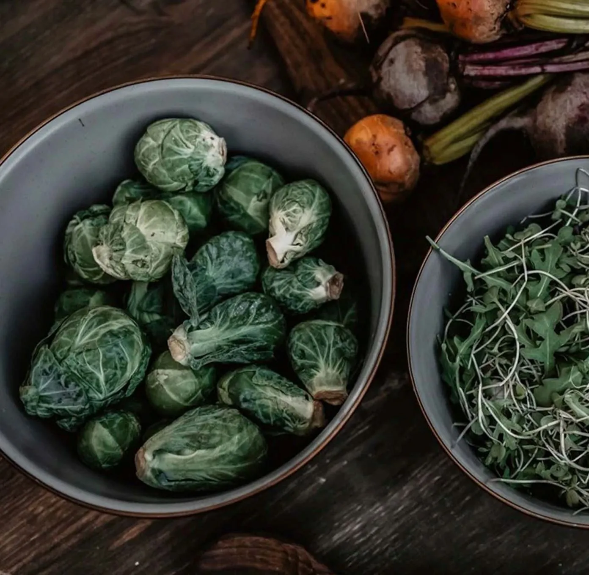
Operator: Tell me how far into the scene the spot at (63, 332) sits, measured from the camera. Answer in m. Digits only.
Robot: 0.555
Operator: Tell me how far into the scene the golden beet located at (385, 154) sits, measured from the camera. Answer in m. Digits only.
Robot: 0.604
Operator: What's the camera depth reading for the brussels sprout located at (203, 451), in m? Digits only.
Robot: 0.539
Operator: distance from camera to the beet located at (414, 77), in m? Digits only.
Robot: 0.602
